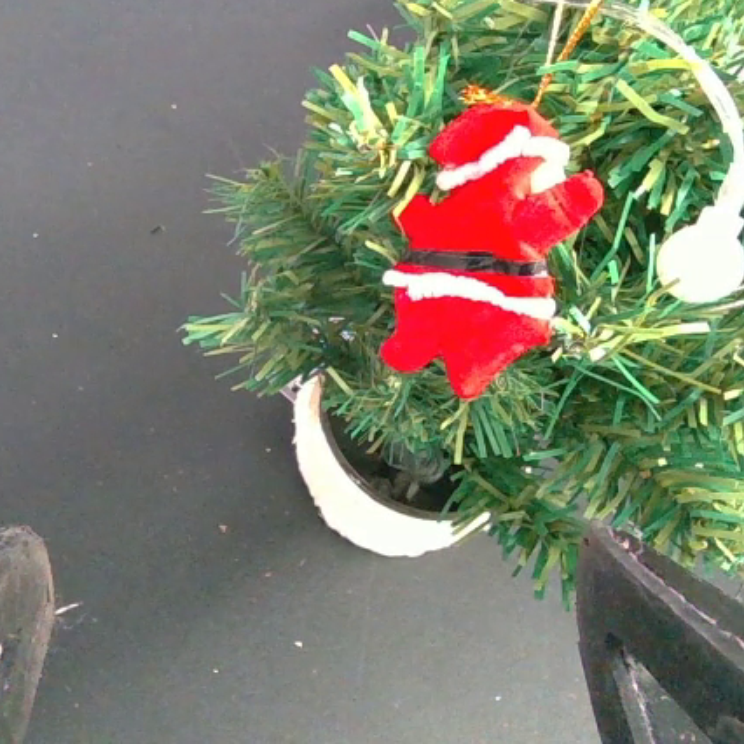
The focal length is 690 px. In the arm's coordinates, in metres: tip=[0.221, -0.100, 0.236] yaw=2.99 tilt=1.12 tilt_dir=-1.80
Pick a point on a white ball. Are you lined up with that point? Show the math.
White ball: pixel (704, 255)
Where the gripper would land, going straight down: below the picture
Error right in the picture ~ 0.070 m
Error up in the picture ~ 0.057 m
Picture right, in the arm's axes = (cos(yaw), sin(yaw)) = (cos(2.99), sin(2.99)) = (-0.989, 0.151)
Picture up, in the arm's axes = (-sin(yaw), cos(yaw)) = (-0.151, -0.989)
Move = error right * picture right + error up * picture up = 0.070 * (-0.989, 0.151) + 0.057 * (-0.151, -0.989) = (-0.078, -0.046) m
Goal = tip + move = (0.221, -0.100) + (-0.078, -0.046) = (0.143, -0.146) m
Distance to move = sqrt((-0.078)**2 + (-0.046)**2) = 0.091 m
Lined up (within 0.02 m)? 0.091 >= 0.02, so no
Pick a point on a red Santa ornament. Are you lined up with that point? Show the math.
Red Santa ornament: pixel (477, 255)
Where the gripper would land, going straight down: below the picture
Error right in the picture ~ 0.029 m
Error up in the picture ~ 0.060 m
Picture right, in the arm's axes = (cos(yaw), sin(yaw)) = (cos(2.99), sin(2.99)) = (-0.989, 0.151)
Picture up, in the arm's axes = (-sin(yaw), cos(yaw)) = (-0.151, -0.989)
Move = error right * picture right + error up * picture up = 0.029 * (-0.989, 0.151) + 0.060 * (-0.151, -0.989) = (-0.038, -0.055) m
Goal = tip + move = (0.221, -0.100) + (-0.038, -0.055) = (0.183, -0.155) m
Distance to move = sqrt((-0.038)**2 + (-0.055)**2) = 0.067 m
Lined up (within 0.02 m)? 0.067 >= 0.02, so no
